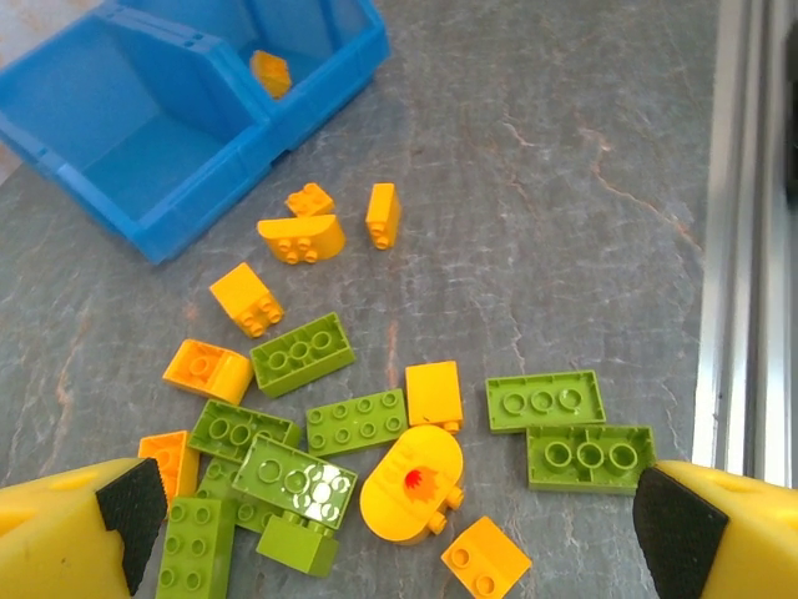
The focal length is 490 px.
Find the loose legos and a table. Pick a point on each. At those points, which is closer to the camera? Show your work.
Loose legos: pixel (350, 418), depth ≈ 30.6 cm
Table: pixel (561, 187), depth ≈ 38.3 cm
Comparison: 30.6 < 38.3
Closer to the camera: loose legos
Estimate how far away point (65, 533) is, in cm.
6.8
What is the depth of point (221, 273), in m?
0.408
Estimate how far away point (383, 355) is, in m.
0.336
